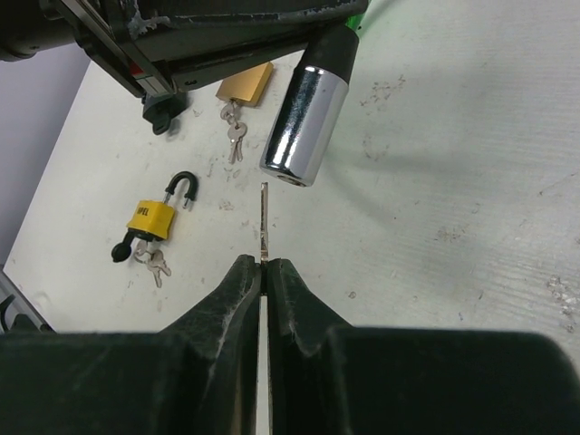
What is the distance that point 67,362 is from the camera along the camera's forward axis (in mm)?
31

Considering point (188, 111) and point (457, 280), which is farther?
point (188, 111)

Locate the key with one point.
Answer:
(265, 222)

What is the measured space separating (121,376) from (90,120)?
675 millimetres

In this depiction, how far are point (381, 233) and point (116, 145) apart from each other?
0.416 metres

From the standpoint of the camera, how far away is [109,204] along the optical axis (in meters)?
0.505

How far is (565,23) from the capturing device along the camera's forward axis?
9.86 inches

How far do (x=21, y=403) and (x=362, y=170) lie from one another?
11.38 inches

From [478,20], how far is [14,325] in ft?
2.145

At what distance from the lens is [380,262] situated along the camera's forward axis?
0.903ft

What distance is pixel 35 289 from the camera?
0.563 m

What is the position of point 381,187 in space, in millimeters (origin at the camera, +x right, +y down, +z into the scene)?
(66, -22, 291)

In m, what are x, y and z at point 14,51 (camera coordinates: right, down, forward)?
(-0.105, -0.063, 0.143)

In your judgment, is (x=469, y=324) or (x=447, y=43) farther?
(x=447, y=43)

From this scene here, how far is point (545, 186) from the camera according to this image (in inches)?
9.13

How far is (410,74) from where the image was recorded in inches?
11.96

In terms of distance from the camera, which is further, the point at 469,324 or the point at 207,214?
the point at 207,214

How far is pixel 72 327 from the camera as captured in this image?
477 millimetres
